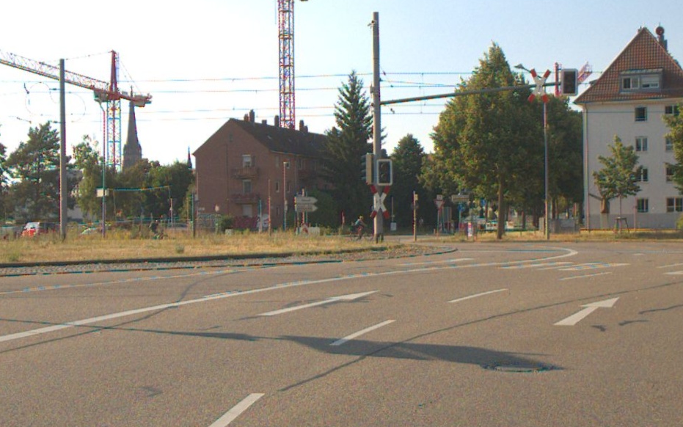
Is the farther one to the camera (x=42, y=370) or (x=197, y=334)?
(x=197, y=334)

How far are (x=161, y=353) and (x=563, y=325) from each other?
5817mm

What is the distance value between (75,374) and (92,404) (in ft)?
6.10

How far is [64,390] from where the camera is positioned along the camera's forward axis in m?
10.2

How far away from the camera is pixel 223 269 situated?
2917 centimetres

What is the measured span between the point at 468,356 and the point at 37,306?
8.83 m

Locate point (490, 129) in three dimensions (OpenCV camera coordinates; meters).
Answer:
(9.62, -5.17, 76.97)

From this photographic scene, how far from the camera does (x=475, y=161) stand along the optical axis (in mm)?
76423

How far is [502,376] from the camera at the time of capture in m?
11.0

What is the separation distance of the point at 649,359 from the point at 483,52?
66.7 meters

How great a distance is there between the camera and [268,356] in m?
12.6

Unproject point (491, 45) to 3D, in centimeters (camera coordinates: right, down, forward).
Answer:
(991, -1063, 7857)

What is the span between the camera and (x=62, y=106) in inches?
2286

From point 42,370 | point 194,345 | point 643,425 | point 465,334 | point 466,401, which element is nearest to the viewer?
point 643,425

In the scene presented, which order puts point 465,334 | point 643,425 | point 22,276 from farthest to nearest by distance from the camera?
point 22,276 → point 465,334 → point 643,425

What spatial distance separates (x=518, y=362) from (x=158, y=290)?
445 inches

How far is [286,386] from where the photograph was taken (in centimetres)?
1048

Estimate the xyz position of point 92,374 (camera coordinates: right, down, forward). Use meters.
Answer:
(-2.36, 1.45, 11.16)

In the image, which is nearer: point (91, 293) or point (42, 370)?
point (42, 370)

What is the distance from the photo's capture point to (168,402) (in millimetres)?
9555

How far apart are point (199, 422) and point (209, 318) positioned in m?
8.24

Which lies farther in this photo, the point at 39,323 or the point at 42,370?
the point at 39,323

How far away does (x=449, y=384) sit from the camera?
1062cm
